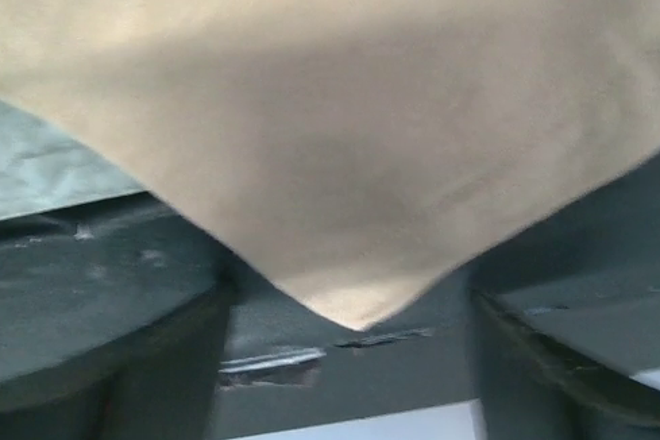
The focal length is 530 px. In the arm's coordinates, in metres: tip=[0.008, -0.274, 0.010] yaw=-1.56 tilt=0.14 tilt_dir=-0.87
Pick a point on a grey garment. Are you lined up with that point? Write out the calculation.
Grey garment: at (8, 165)
Where the gripper would land: (346, 295)
Error right in the picture: about -0.073 m
Error up in the picture: about 0.047 m
Picture right, in the arm's axes = (cos(yaw), sin(yaw)) = (cos(-1.56), sin(-1.56)) = (0.011, -1.000)
Picture up, in the arm's axes = (-sin(yaw), cos(yaw)) = (1.000, 0.011)
Move = error right * picture right + error up * picture up = -0.073 * (0.011, -1.000) + 0.047 * (1.000, 0.011) = (0.046, 0.074) m
Target = tip + move = (0.008, -0.274) + (0.046, 0.074) = (0.054, -0.200) m
Distance to move = sqrt(0.046^2 + 0.074^2) = 0.087 m
Lined up (within 0.02 m)? 0.087 >= 0.02, so no
